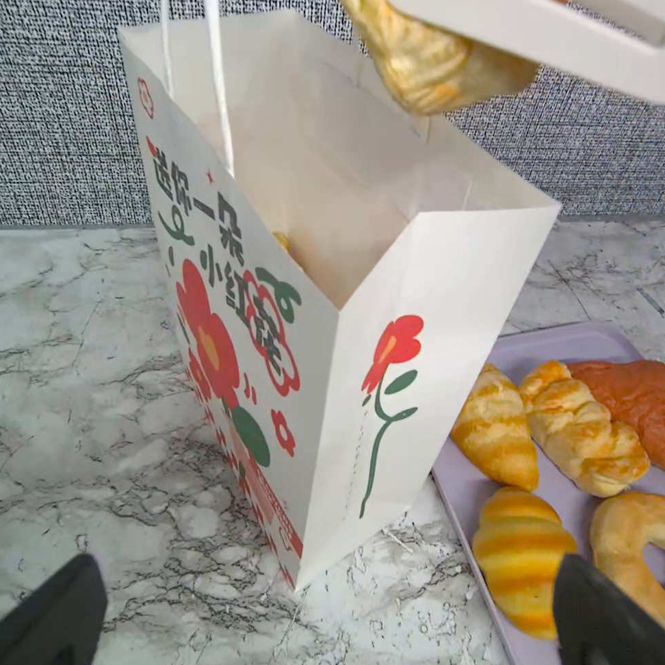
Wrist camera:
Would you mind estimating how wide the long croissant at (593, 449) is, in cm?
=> 5.9 centimeters.
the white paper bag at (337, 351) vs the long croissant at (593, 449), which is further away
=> The long croissant.
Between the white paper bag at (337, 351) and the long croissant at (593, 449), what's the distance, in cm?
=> 30.8 centimeters.
